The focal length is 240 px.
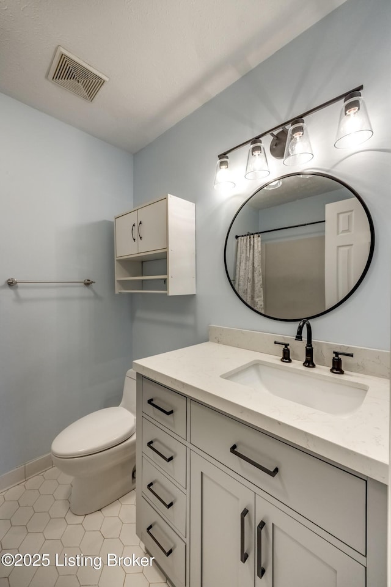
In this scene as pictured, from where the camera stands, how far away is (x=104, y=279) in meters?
2.02

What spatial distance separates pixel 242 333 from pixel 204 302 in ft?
1.14

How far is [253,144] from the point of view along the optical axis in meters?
1.19

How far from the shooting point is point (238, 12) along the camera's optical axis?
1060mm

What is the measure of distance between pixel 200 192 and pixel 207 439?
1389 millimetres

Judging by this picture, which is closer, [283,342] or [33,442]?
[283,342]

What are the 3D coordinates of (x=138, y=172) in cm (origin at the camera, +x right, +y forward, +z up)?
(-49, 212, 106)

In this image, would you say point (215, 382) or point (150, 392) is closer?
point (215, 382)

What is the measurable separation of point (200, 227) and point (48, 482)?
194 cm

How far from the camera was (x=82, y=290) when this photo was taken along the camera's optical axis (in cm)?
188

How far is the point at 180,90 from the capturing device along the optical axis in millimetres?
1476

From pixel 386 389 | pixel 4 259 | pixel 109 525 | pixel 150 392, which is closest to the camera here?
pixel 386 389

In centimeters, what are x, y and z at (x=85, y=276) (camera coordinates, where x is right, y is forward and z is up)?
(-86, 190, 13)

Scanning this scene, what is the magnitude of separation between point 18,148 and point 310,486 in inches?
86.8

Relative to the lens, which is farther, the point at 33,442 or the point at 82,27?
the point at 33,442

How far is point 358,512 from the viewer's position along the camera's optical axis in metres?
0.51

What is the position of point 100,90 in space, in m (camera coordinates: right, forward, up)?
(-0.58, 1.47, 1.23)

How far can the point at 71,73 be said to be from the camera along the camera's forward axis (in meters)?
1.34

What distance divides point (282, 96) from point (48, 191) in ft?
5.10

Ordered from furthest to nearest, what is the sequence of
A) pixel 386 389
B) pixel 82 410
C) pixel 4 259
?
pixel 82 410 → pixel 4 259 → pixel 386 389

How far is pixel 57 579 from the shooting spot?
3.35 feet

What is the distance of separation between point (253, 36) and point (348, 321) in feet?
4.58

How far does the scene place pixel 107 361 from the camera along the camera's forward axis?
2033mm
